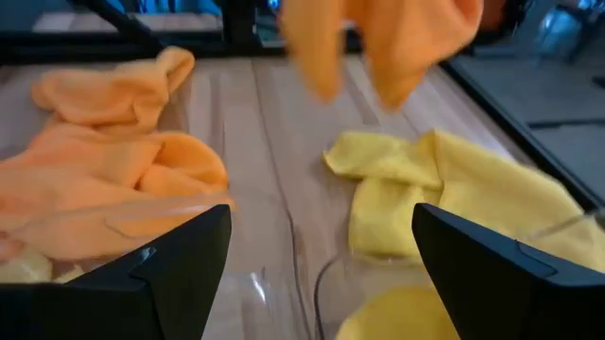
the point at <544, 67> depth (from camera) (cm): 244
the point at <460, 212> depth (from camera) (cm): 34
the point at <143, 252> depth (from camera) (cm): 7
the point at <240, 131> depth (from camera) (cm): 41
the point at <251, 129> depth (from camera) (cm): 41
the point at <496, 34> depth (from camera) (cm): 262
